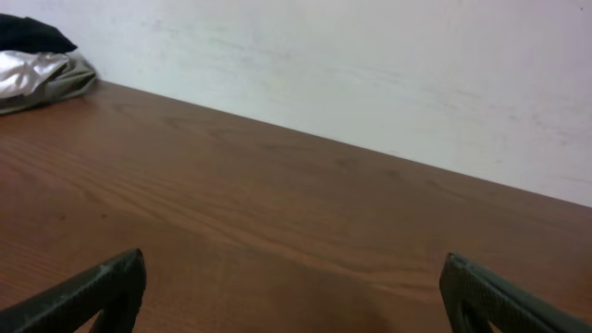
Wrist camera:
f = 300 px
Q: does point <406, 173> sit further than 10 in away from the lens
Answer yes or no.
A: Yes
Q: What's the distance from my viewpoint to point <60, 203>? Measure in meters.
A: 0.332 m
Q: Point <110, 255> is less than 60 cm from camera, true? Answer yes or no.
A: Yes
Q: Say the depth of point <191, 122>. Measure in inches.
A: 22.2 in
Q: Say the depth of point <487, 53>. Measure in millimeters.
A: 480 mm
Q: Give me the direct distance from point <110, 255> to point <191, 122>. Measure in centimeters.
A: 32.6 cm
